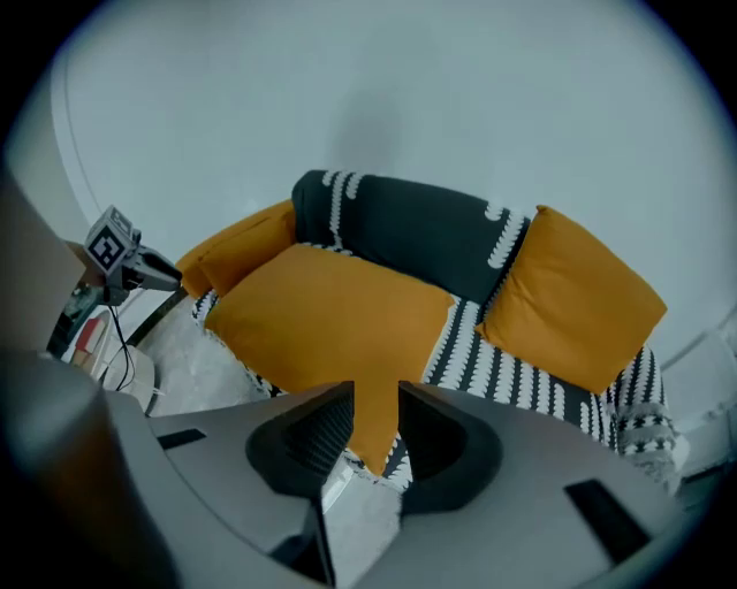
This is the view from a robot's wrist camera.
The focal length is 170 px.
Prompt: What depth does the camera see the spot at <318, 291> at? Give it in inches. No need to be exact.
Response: 14 inches

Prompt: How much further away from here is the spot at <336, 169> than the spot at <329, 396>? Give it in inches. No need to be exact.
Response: 20 inches

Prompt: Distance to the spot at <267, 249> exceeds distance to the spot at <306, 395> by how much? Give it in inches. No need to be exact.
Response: 18 inches

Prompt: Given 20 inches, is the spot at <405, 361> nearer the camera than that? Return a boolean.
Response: true

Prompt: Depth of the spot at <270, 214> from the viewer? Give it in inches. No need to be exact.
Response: 24 inches

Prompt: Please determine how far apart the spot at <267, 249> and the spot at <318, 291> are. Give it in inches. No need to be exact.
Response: 14 inches

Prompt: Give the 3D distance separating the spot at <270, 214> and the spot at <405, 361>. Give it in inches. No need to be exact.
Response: 28 inches

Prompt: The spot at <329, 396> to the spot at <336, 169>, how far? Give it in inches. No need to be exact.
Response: 30 inches

